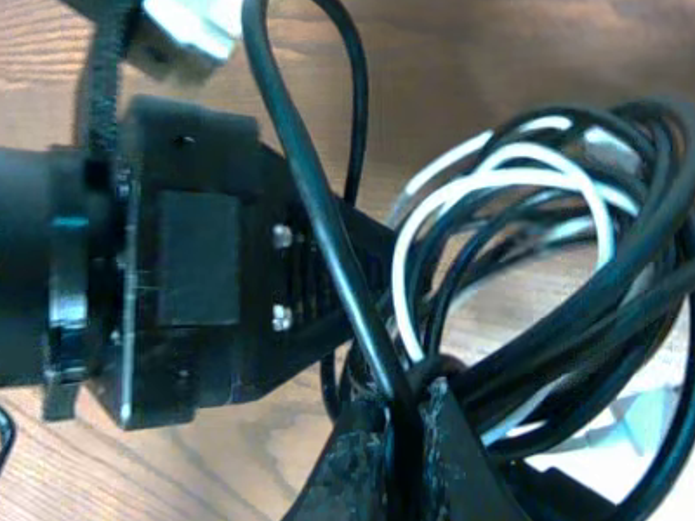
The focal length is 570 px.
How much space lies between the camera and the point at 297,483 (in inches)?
11.85

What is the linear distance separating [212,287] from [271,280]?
18 millimetres

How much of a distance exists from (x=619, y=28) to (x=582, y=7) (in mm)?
19

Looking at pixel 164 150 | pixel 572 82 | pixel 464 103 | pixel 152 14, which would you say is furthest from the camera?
pixel 464 103

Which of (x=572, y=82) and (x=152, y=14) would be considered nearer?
(x=152, y=14)

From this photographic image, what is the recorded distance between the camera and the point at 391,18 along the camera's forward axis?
0.28 metres

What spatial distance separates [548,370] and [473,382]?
14mm

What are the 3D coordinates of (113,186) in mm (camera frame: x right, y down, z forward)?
(-53, -17, 131)

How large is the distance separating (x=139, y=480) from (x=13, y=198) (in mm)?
299

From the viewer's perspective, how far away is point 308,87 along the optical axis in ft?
1.03

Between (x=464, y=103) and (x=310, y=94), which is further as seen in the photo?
(x=310, y=94)

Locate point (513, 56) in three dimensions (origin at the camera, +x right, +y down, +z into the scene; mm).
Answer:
(75, -93, 247)

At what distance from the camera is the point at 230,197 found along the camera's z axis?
127 millimetres

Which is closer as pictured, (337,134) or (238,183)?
(238,183)

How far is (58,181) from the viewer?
127 mm

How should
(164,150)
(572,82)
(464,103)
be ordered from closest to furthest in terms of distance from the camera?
(164,150) → (572,82) → (464,103)

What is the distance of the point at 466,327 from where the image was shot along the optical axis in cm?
25.2

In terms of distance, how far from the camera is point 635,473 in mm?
210

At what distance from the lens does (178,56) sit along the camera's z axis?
0.14 metres

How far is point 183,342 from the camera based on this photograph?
121 mm

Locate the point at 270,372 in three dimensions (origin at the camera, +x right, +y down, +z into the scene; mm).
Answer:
(-18, 27, 137)
